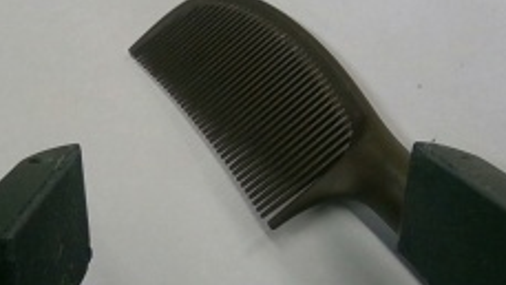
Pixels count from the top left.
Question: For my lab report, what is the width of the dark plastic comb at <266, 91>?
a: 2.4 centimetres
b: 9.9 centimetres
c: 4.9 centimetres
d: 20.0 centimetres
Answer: c

